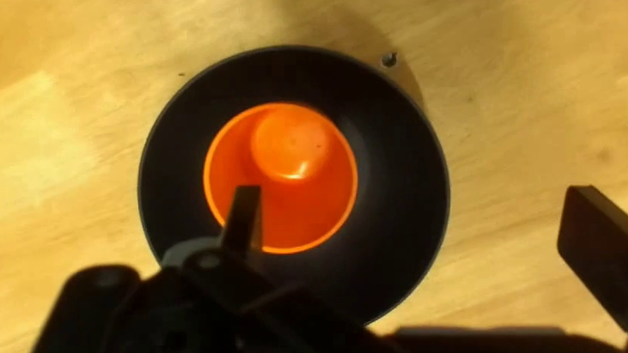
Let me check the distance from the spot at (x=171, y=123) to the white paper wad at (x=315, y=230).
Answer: The camera can't see the white paper wad from here.
Can you see the cup?
Answer: yep
Where in the image can you see the bowl?
Answer: (x=401, y=174)
Distance of the spot at (x=223, y=242) relative to the spot at (x=232, y=233)?
Answer: 0.4cm
